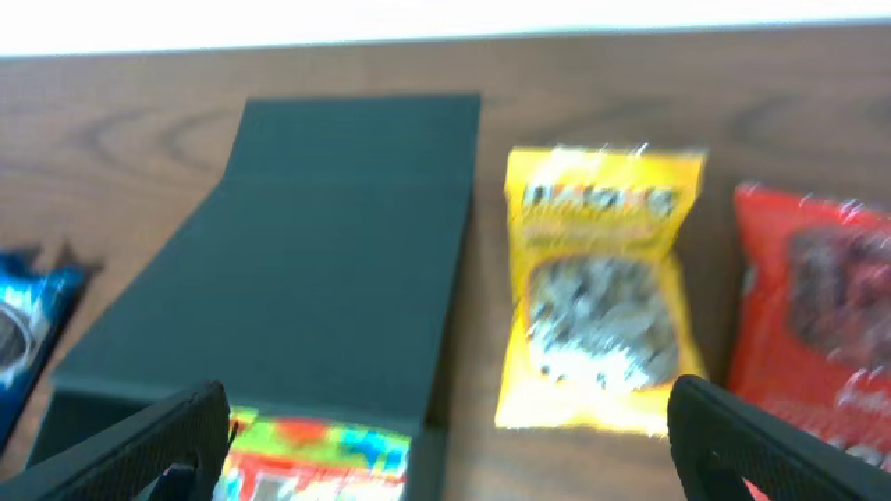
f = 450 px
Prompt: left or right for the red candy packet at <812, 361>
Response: right

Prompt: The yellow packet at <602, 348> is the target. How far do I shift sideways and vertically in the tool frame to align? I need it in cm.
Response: right 8.6 cm; down 7.9 cm

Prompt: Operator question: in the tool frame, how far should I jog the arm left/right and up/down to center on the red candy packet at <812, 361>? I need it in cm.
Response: right 18.3 cm; down 7.1 cm

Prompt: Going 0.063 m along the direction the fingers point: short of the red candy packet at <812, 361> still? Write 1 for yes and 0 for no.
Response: 1

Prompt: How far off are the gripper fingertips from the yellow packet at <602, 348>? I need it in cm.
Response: around 17.4 cm

